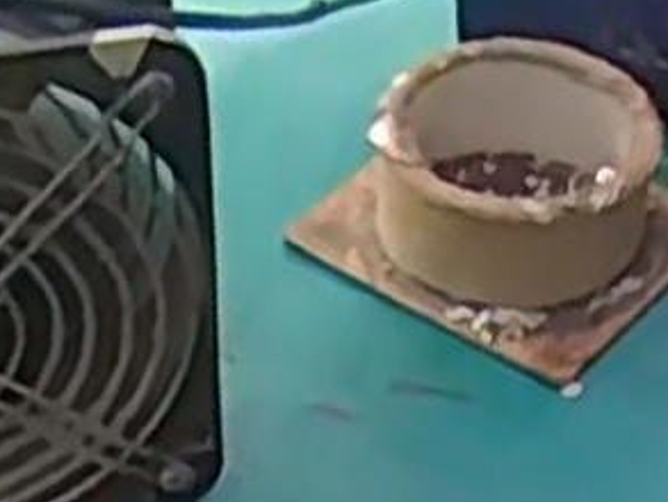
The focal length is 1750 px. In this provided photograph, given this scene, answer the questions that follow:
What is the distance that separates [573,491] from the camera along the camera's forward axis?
0.491 metres

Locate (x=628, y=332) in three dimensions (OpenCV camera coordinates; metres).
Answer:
(0.090, 0.025, 0.536)

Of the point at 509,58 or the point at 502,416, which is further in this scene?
the point at 509,58

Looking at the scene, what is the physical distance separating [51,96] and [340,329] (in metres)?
0.171

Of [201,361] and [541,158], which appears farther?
[541,158]

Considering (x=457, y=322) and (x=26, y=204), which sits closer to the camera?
(x=26, y=204)

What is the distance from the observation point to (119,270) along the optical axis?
423 millimetres

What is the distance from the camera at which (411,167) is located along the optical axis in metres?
0.522

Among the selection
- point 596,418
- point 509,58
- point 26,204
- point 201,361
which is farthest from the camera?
point 509,58

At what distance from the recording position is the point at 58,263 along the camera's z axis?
1.369 ft

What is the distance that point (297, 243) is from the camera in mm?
569

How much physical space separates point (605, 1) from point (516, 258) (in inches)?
4.72

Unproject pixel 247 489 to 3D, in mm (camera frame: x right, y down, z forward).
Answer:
(-24, 66, 485)

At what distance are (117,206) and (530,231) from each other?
151mm

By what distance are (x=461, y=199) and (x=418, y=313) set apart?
4.5 centimetres

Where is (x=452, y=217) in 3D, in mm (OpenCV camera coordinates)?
(35, -10, 523)

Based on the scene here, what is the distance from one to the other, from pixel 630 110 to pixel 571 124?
2.5cm

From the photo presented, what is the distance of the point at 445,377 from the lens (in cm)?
52.3

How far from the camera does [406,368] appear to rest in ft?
1.721

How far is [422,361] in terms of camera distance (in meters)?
0.527

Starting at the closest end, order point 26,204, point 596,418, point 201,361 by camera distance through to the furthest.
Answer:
point 26,204 → point 201,361 → point 596,418

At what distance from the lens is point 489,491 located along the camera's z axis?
490 mm

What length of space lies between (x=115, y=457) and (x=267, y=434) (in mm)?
57
